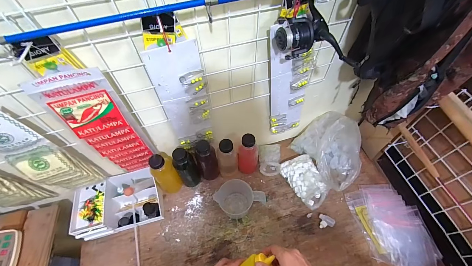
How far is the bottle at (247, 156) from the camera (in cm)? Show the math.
Opposite edges: (247, 133), (247, 174)
True size ≈ 13.3 cm
Apparent size = 174 - 133 = 41 px
Focal length ≈ 220 px
Depth = focal length · true size / apparent size = 220 · 13.3 / 41 = 71.4 cm
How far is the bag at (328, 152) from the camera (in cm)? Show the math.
Opposite edges: (309, 124), (358, 174)
True size ≈ 23.4 cm
Apparent size = √((358 - 309)² + (174 - 124)²) = 70 px
Depth = focal length · true size / apparent size = 220 · 23.4 / 70 = 73.5 cm
